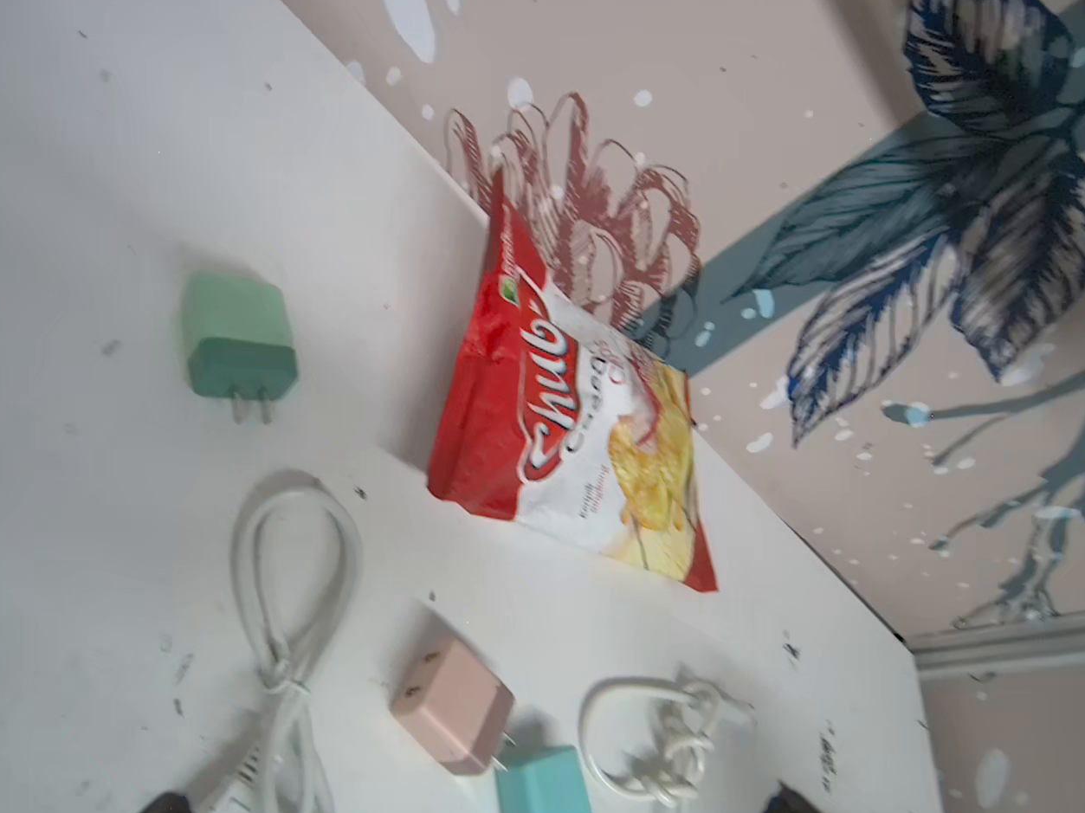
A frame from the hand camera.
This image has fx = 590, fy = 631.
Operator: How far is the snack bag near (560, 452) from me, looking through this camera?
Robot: 35.0 cm
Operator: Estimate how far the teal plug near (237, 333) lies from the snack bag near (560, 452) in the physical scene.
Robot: 18.8 cm
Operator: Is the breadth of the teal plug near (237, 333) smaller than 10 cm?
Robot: yes
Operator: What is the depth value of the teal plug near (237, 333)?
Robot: 24.8 cm
